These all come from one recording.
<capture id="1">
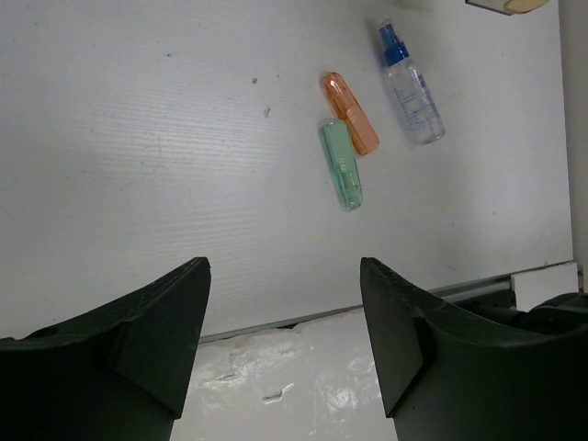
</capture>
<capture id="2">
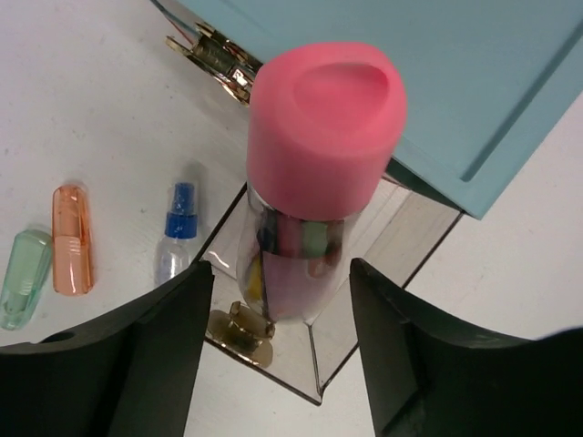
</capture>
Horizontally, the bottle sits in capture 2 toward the left.
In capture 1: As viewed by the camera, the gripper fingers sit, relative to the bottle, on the left.
